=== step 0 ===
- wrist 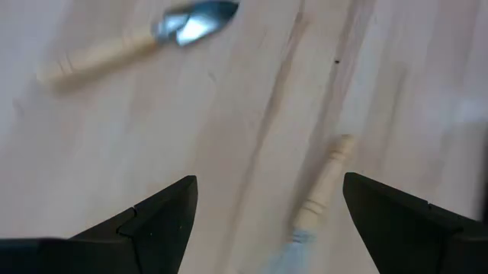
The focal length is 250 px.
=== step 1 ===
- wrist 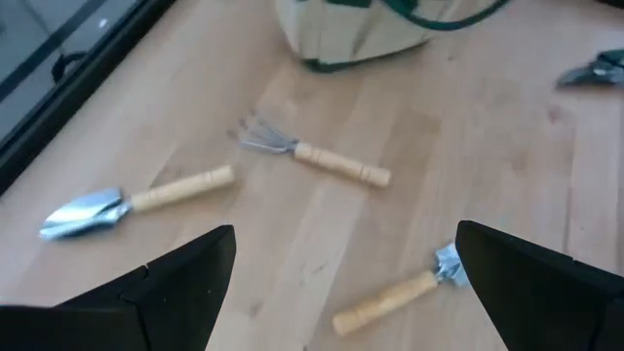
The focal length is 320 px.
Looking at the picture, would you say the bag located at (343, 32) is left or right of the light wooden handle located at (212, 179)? right
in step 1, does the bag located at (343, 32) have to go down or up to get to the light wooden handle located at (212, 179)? down
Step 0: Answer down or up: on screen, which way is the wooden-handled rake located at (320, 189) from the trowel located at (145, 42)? down
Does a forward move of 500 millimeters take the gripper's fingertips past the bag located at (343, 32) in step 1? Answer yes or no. yes
